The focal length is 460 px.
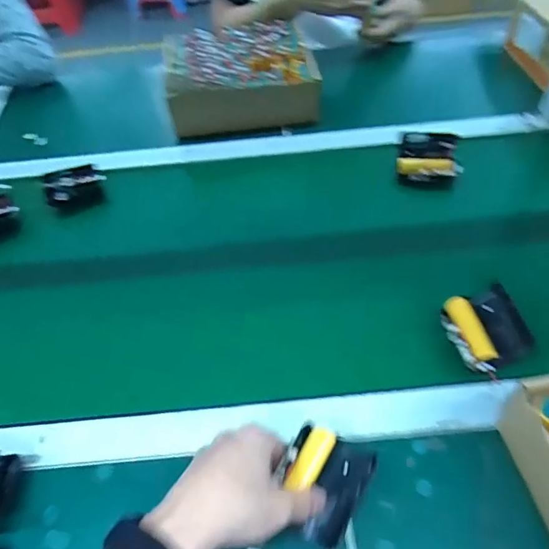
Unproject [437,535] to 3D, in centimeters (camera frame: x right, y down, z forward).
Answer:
(13.0, 20.8, 36.8)

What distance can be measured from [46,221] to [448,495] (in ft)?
1.927

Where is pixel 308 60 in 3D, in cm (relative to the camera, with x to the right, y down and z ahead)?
(5.3, -33.6, 72.6)

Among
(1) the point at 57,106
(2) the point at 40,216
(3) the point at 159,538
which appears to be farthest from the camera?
(1) the point at 57,106

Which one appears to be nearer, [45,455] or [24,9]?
[45,455]

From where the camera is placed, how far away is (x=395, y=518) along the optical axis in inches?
14.85

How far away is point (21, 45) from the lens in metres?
0.834

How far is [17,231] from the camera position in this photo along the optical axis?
0.627 meters

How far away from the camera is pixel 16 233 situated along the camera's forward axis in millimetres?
629

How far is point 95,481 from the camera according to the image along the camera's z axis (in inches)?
16.05

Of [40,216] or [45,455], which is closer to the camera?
[45,455]

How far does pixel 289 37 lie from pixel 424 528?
2.491 ft

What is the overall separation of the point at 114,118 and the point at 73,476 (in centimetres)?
79.4

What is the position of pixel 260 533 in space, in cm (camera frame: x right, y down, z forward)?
(-0.9, 16.2, 28.9)

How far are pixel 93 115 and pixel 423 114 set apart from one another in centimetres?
71.7

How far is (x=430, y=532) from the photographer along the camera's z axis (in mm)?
370

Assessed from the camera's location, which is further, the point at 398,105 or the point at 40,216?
the point at 398,105

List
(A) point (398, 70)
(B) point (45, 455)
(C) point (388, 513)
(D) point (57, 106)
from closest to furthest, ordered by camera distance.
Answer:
(C) point (388, 513), (B) point (45, 455), (D) point (57, 106), (A) point (398, 70)

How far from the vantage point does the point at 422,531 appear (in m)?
0.371

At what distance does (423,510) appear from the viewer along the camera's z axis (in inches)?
14.89

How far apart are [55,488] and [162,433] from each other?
0.189 meters

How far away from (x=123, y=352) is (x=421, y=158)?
57.2cm

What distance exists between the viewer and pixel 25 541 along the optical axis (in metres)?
0.384
